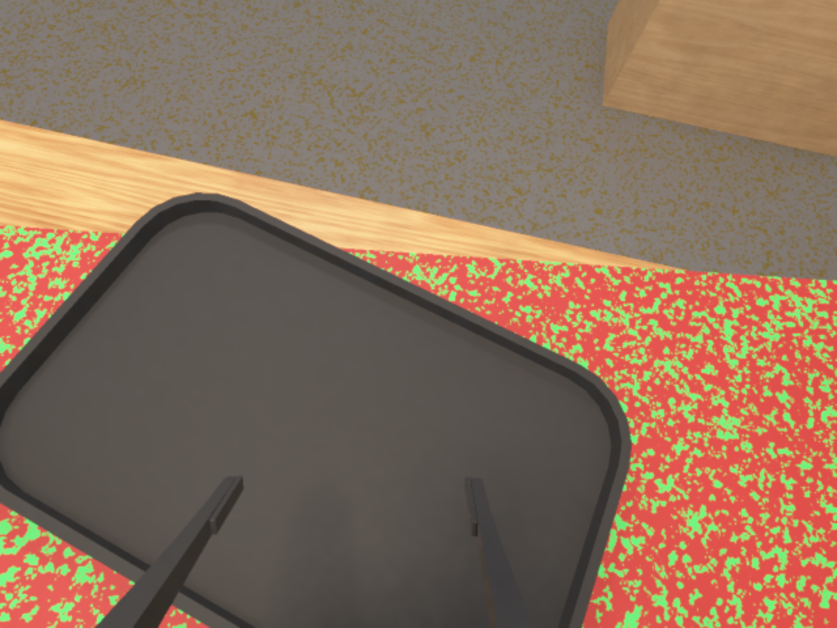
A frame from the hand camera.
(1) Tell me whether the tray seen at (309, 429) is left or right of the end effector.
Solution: left
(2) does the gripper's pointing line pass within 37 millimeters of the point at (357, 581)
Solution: no
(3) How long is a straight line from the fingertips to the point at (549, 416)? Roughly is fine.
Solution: 152 millimeters
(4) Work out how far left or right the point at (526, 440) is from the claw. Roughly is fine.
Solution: 81 millimeters to the right
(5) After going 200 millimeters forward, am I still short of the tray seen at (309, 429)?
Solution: no
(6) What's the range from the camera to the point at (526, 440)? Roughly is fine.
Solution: 274 millimeters
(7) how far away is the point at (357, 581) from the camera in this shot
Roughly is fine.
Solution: 241 millimeters
